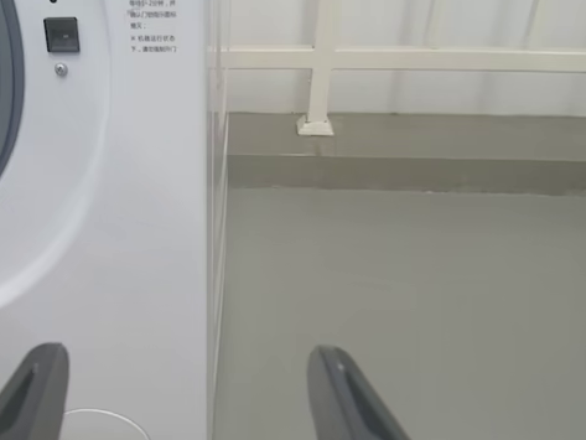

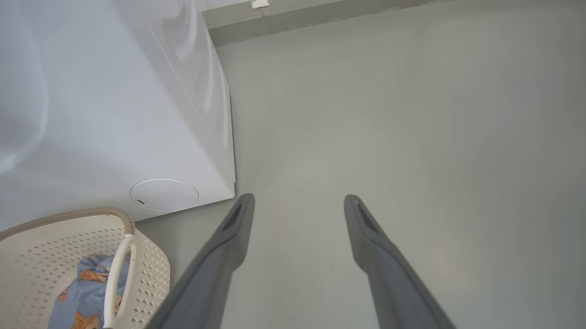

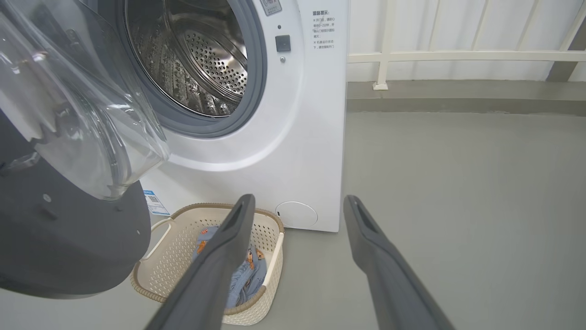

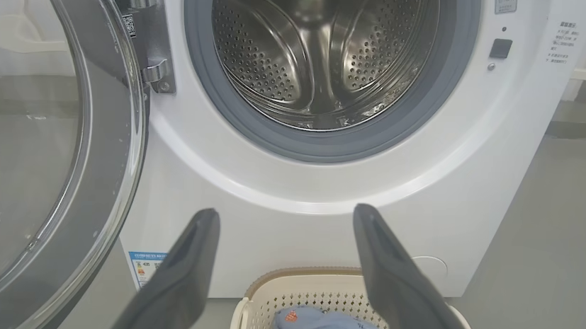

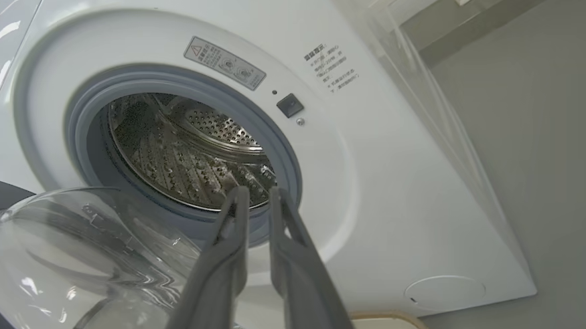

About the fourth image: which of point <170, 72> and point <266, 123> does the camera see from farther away point <266, 123>
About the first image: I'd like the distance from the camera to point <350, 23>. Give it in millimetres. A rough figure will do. 1171 mm
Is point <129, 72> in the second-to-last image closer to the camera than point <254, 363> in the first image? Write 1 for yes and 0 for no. 1
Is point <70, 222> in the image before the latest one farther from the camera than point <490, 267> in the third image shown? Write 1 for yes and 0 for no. 0
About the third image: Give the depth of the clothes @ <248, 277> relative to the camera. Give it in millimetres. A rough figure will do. 444 mm
